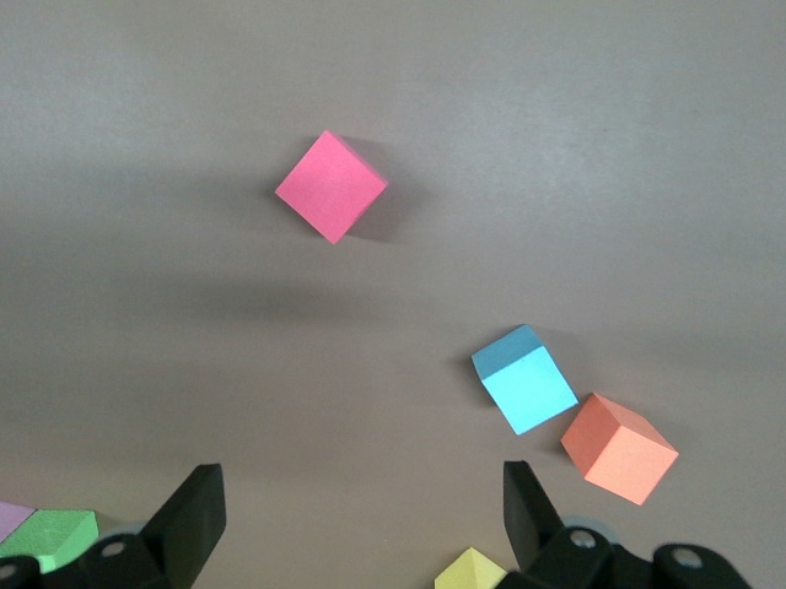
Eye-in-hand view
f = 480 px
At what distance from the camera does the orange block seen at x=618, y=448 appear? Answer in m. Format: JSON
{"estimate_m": 0.398}
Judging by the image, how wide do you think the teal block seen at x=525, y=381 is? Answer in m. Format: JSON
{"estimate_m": 0.058}
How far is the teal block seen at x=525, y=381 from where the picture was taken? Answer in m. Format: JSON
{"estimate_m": 0.388}
